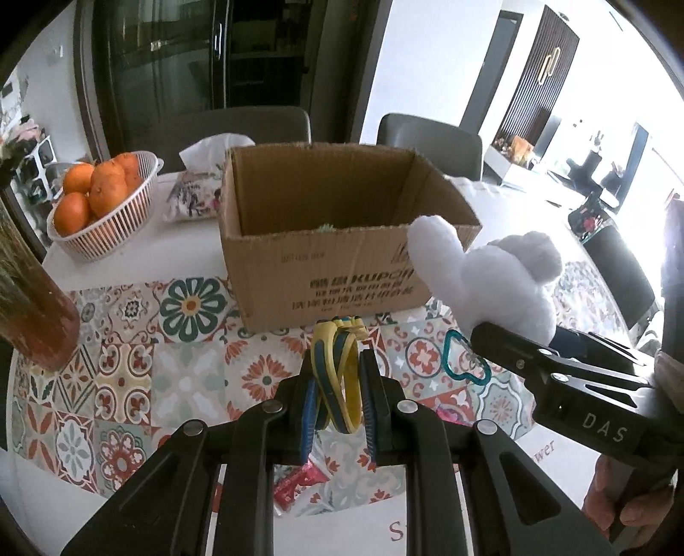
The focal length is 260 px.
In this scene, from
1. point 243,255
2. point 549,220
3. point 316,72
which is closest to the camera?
point 243,255

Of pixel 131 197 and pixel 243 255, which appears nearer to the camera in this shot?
pixel 243 255

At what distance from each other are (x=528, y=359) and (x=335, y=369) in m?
0.090

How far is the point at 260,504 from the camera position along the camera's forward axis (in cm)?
4.0

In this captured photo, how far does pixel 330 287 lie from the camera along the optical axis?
0.795 ft

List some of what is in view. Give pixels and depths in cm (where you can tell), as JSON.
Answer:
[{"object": "tissue pack", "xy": [196, 192], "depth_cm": 34.0}, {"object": "open cardboard box", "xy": [342, 256], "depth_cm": 20.8}, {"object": "teal carabiner", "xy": [466, 359], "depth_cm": 30.9}, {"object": "yellow-and-blue elastic band", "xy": [337, 372]}]

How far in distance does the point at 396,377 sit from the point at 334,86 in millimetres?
1544

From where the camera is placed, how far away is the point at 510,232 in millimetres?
507

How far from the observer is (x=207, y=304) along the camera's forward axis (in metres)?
0.298

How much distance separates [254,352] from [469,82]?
1.645 meters

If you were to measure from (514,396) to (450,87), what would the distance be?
59.26 inches

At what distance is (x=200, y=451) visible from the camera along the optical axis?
5.4 cm

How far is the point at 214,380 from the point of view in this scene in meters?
0.249

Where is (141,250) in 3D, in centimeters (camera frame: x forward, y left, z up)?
(32.5, 31.1, 6.3)

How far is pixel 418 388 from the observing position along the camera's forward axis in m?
0.279

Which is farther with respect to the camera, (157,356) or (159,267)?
(159,267)

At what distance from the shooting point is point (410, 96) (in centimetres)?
107.3

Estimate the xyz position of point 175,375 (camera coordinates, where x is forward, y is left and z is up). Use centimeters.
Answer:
(24.1, 18.2, -9.4)
